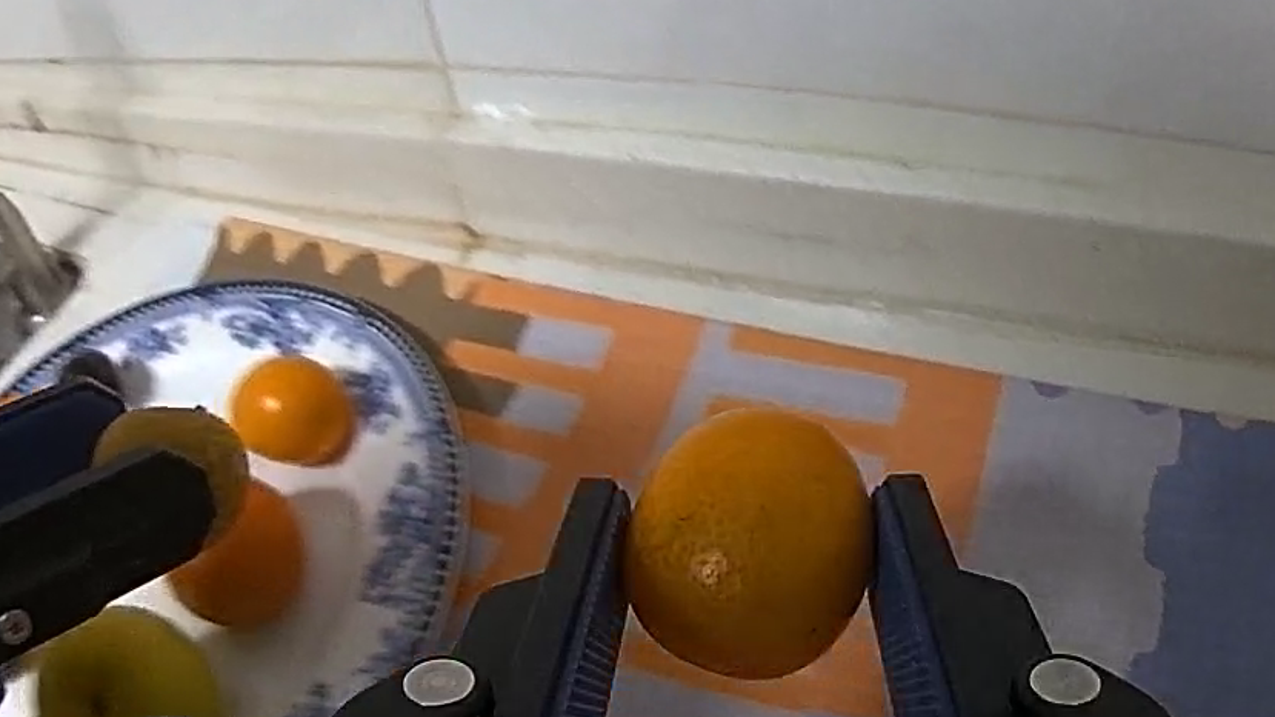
Q1. After exchanging the positions of the yellow fruit located at 746,553 and the faucet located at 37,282, would the camera see the faucet as the nearer of the two?
A1. yes

Q2. If the image's left-right axis were reversed, which side of the yellow fruit located at 746,553 would the orange located at 292,414 be on: right or left?
A2. right

Q3. If the orange located at 292,414 is to end up where the faucet is now, must it go right or left in the camera view?
A3. left

Q4. Measuring how far the yellow fruit located at 746,553 is from the faucet, with the tape's end hooked on the yellow fruit located at 746,553, which way does the tape run across the photo: left or right?
A4. left

Q5. After exchanging the positions of the orange located at 292,414 and the yellow fruit located at 746,553, would the camera see the yellow fruit located at 746,553 as the nearer of the two?
A5. no

Q6. With y measured downward from the top of the image, whose center has the higher y number, the yellow fruit located at 746,553 or the faucet?
A6. the yellow fruit

